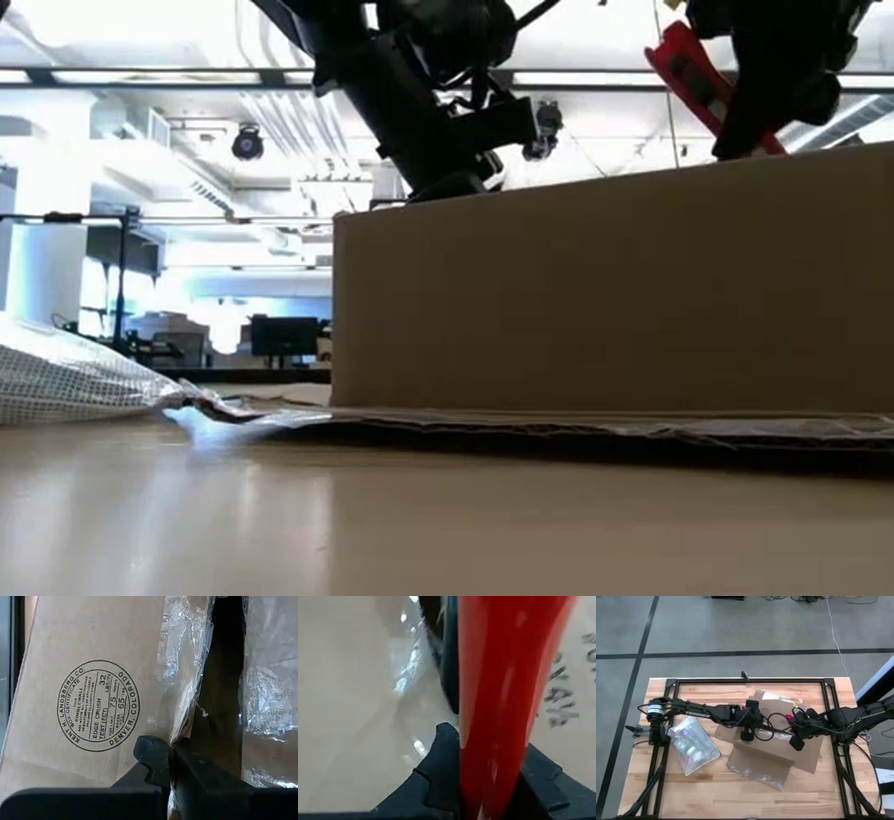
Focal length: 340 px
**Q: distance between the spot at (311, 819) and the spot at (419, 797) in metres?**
0.029

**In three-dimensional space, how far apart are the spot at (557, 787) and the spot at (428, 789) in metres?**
0.026

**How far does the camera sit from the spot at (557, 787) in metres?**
0.068

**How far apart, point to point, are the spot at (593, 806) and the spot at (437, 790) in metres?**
0.029

